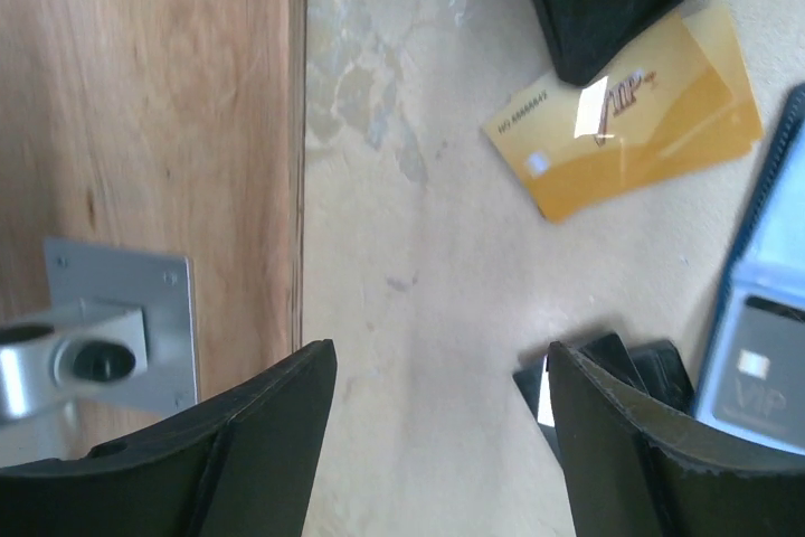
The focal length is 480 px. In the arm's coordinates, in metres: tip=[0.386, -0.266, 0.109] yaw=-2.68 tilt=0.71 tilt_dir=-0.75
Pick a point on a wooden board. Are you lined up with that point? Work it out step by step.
Wooden board: at (142, 120)
Where the gripper would land if lowered vertically: (500, 289)
Gap right in the picture: about -0.188 m
Gap up in the picture: about 0.082 m
Picture right, in the arm's axes = (cos(yaw), sin(yaw)) = (cos(-2.68), sin(-2.68)) = (-0.895, -0.445)
Picture up, in the arm's axes = (-sin(yaw), cos(yaw)) = (0.445, -0.895)
Move = gap right * picture right + gap up * picture up = -0.188 * (-0.895, -0.445) + 0.082 * (0.445, -0.895) = (0.205, 0.010) m
Goal = tip + move = (0.386, -0.266) + (0.205, 0.010) = (0.591, -0.256) m
Distance to move = sqrt(0.205^2 + 0.010^2) = 0.205 m
Lined up (within 0.02 m)? 0.205 >= 0.02, so no
